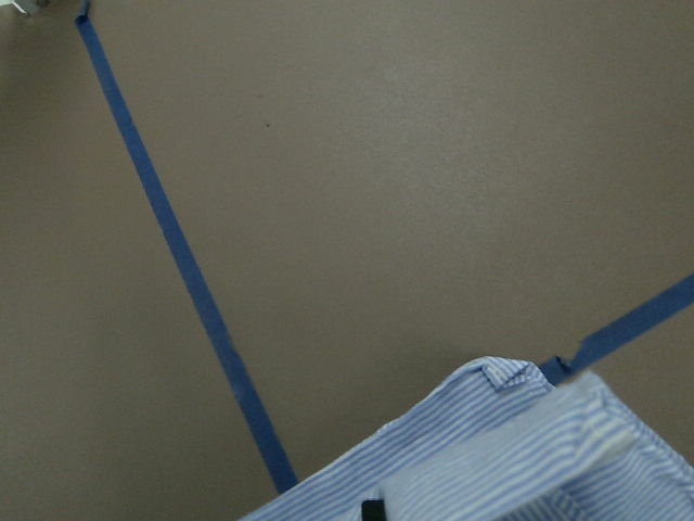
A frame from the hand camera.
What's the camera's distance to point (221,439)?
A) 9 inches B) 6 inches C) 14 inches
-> A
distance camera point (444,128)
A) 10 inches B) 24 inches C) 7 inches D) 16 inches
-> A
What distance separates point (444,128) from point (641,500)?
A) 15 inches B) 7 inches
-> B
